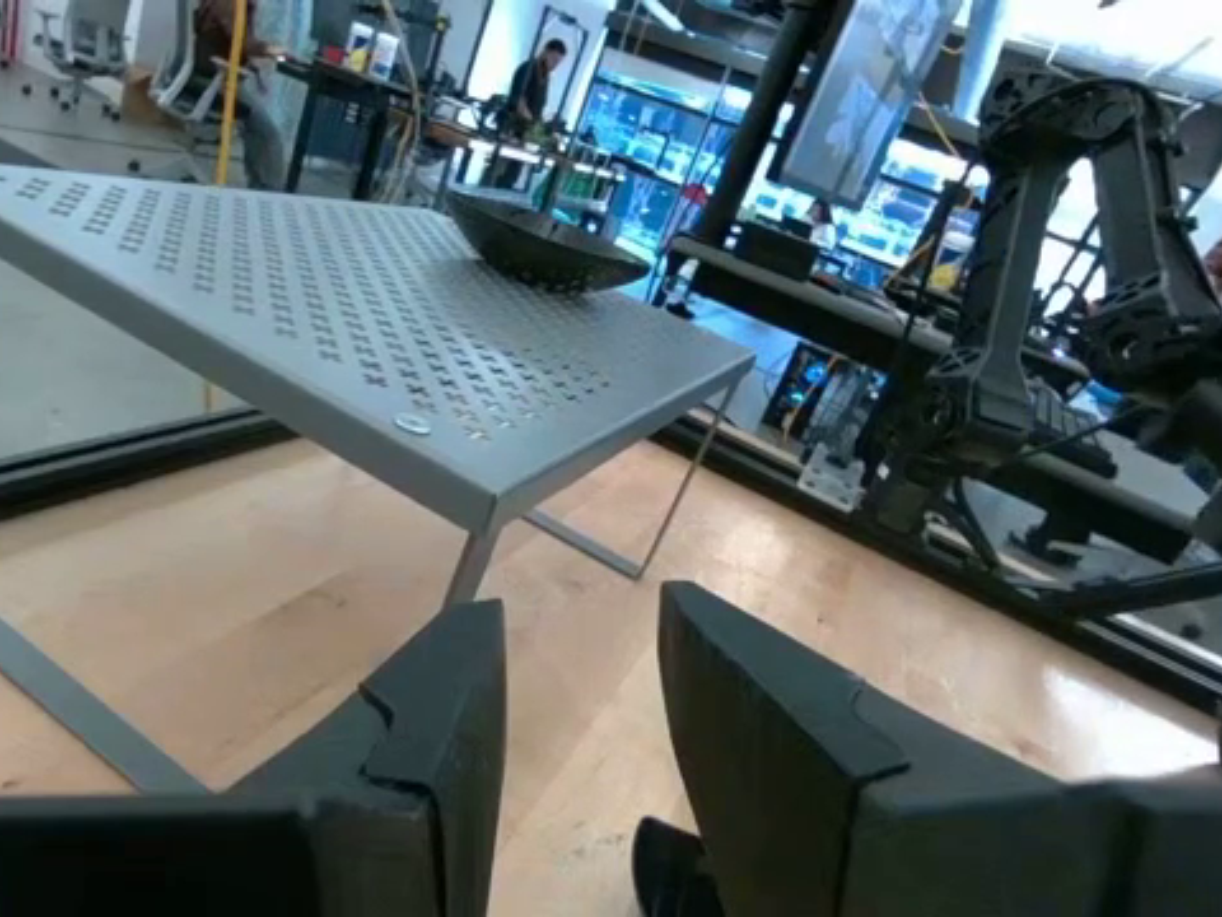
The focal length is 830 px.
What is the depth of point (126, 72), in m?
4.798
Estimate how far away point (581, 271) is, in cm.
40.1
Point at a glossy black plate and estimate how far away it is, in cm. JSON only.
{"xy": [533, 245], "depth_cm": 38.9}
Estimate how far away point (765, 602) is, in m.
0.541
